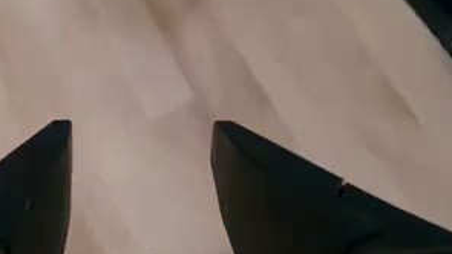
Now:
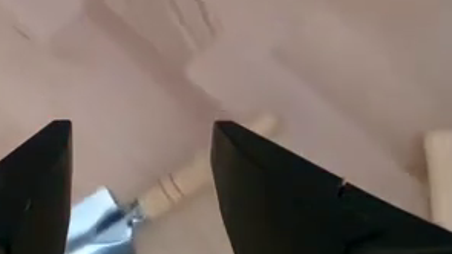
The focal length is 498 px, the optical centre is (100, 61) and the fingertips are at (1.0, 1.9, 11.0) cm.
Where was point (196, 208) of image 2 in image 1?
out of view
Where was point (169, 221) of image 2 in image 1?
out of view
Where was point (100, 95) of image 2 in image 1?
[178, 179]
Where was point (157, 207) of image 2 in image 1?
out of view
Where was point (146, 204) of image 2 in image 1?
out of view
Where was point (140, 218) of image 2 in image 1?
out of view
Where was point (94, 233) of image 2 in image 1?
out of view
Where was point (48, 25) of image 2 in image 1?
[156, 105]
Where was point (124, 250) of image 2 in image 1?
out of view
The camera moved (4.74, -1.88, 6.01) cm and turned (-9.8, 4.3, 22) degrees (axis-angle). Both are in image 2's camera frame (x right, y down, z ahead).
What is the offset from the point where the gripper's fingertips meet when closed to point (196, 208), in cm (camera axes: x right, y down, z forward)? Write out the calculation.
Same point in image 1: out of view, so can't triangulate
Depth ≈ 29.5 cm
Right of the camera = (x − centre x) × depth ÷ focal length = (196 − 100) × 29.5 ÷ 498 = 5.7 cm
Down from the camera = (y − centre y) × depth ÷ focal length = (208 − 61) × 29.5 ÷ 498 = 8.7 cm
Offset = (right, down, depth) − fingertips = (5.7, 8.7, 29.5) − (1.0, 1.9, 11.0) = (4.7, 6.8, 18.5) cm
Would the fingertips close on that exact spot? no
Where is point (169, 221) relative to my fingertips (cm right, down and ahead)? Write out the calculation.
Same point in image 1: out of view, so can't triangulate
Depth ≈ 29.5 cm
Right of the camera = (x − centre x) × depth ÷ focal length = (169 − 100) × 29.5 ÷ 498 = 4.1 cm
Down from the camera = (y − centre y) × depth ÷ focal length = (221 − 61) × 29.5 ÷ 498 = 9.5 cm
Offset = (right, down, depth) − fingertips = (4.1, 9.5, 29.5) − (1.0, 1.9, 11.0) = (3.1, 7.6, 18.5) cm
Would the fingertips close on that exact spot? no
